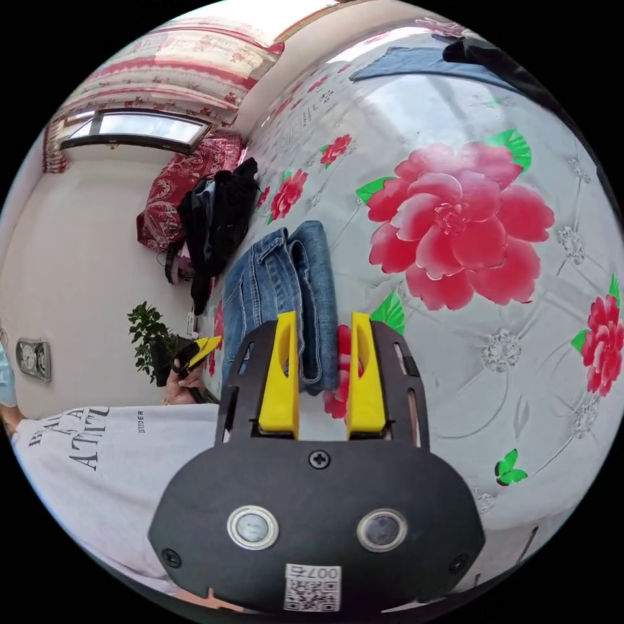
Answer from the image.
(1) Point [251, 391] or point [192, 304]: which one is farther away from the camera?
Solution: Of point [251, 391] and point [192, 304], the one sitting further away is point [192, 304].
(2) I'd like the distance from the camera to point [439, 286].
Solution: The z-distance from the camera to point [439, 286] is 13.9 centimeters.
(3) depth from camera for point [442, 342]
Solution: The estimated depth of point [442, 342] from the camera is 13.4 centimeters.
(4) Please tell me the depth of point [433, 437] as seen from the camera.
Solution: Looking through the camera, point [433, 437] is about 12.3 centimeters away.
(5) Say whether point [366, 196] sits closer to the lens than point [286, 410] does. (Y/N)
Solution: N
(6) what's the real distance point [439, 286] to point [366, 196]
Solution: distance from point [439, 286] to point [366, 196] is roughly 15.8 centimeters
